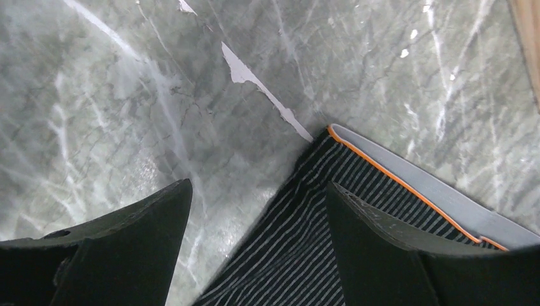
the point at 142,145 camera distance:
14.4 cm
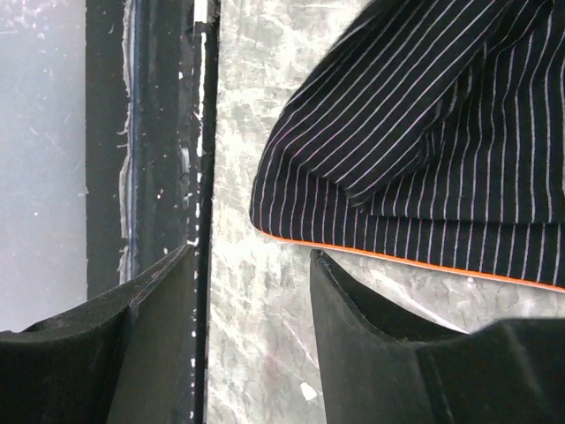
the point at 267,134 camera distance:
22.0 cm
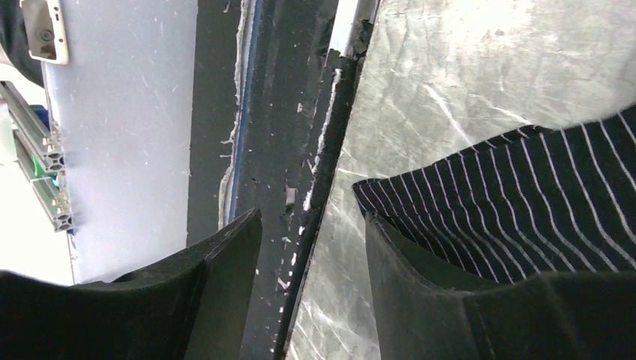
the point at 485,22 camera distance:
10.8 cm
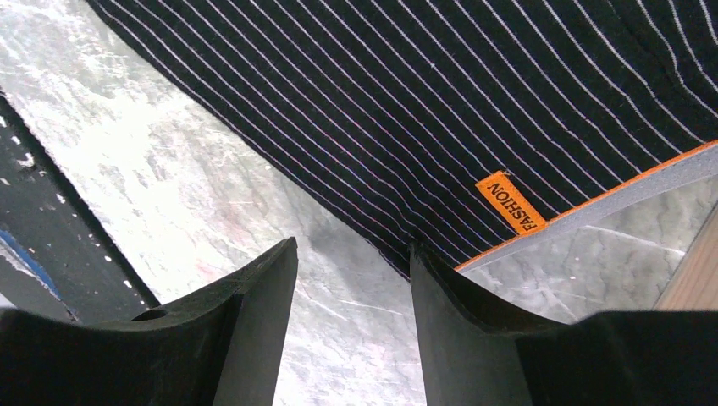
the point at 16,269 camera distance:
22.2 cm
